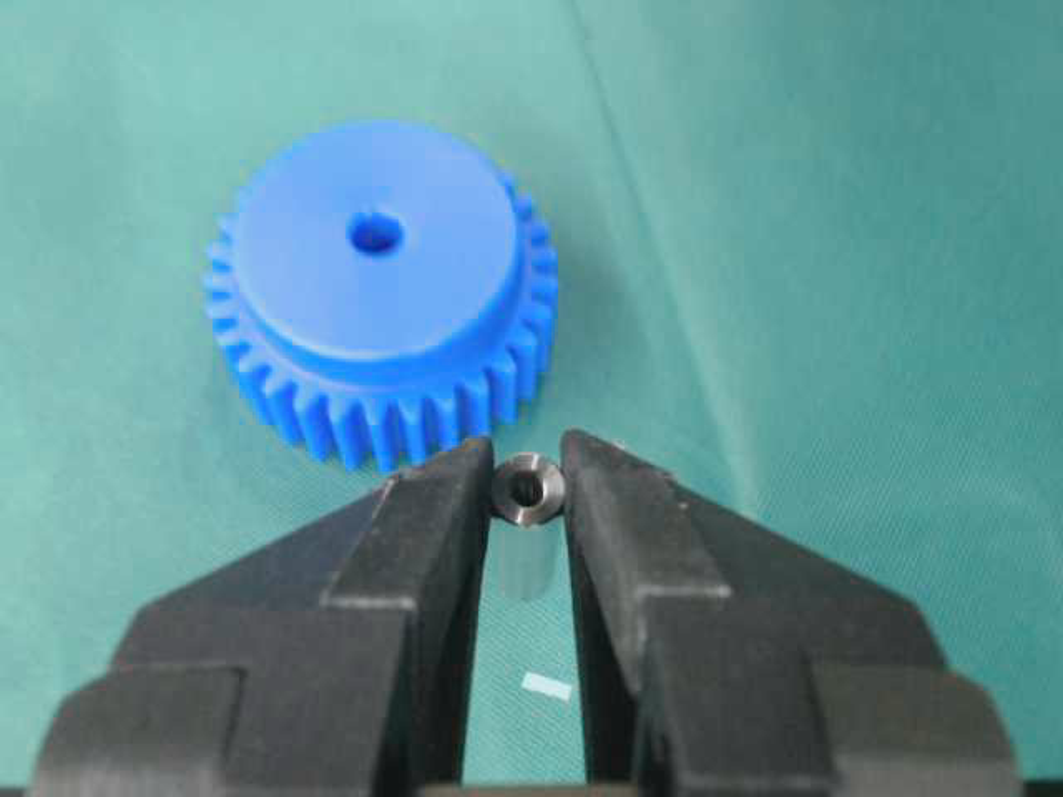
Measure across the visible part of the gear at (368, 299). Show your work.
Actual size ~ 8.3 cm
Edge pixels: (231, 366), (539, 217)
Apparent size = sqrt((539 - 231)**2 + (366 - 217)**2) = 342 px
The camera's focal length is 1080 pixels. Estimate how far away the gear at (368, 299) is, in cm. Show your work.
Distance = focal length * actual size / apparent size = 1080 * 8.3 / 342 = 26.2 cm
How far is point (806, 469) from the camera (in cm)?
27.5
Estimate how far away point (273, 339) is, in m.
0.25
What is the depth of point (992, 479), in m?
0.28
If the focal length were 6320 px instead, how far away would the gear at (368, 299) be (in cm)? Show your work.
Distance = focal length * actual size / apparent size = 6320 * 8.3 / 342 = 153.4 cm
